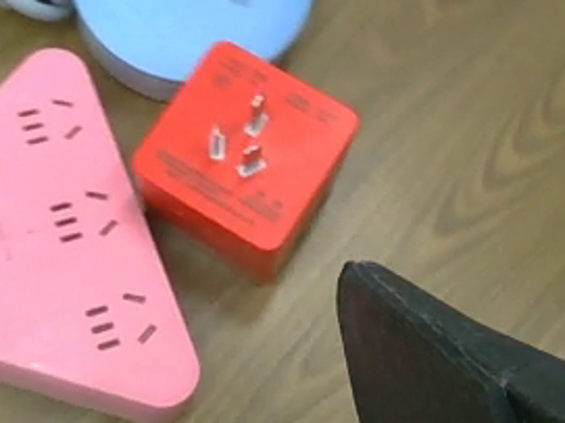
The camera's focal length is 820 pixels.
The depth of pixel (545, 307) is 0.335 m.
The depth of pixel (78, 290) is 0.281 m.
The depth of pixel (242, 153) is 0.268 m.
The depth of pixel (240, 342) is 0.317 m.
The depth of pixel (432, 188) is 0.347 m.
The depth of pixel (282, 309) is 0.323 m.
